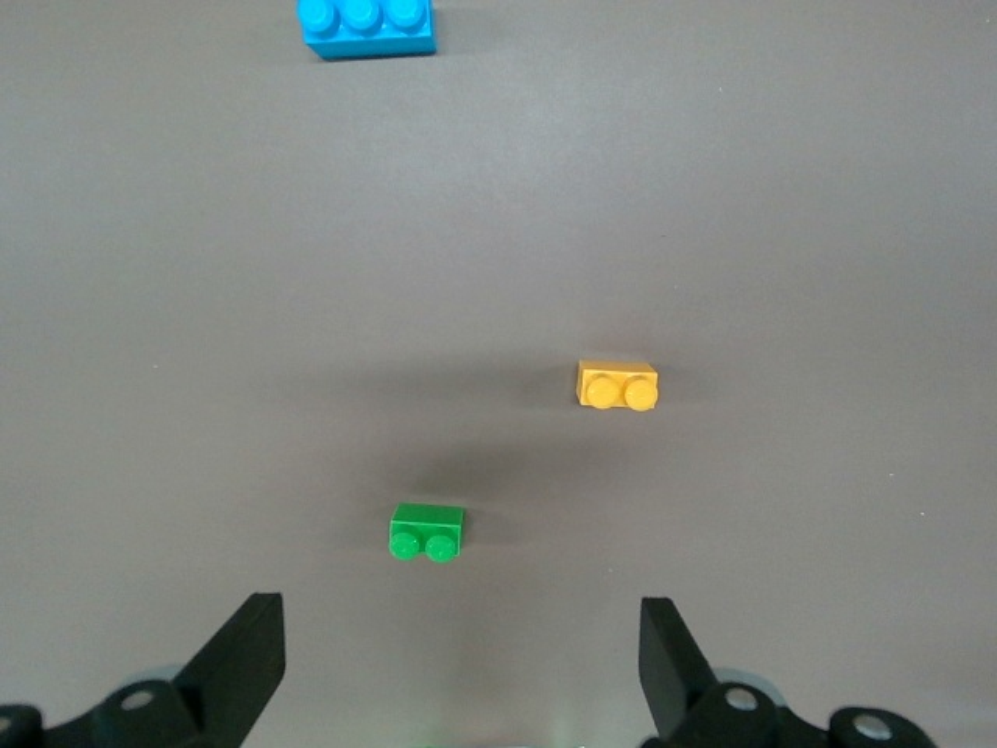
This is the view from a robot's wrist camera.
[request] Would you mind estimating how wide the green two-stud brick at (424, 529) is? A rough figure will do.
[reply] About 0.06 m across.
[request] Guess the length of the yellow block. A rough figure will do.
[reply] It comes to about 0.06 m.
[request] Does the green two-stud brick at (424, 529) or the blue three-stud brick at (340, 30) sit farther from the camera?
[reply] It would be the green two-stud brick.
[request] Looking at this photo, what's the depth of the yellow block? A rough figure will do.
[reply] Depth: 0.49 m.
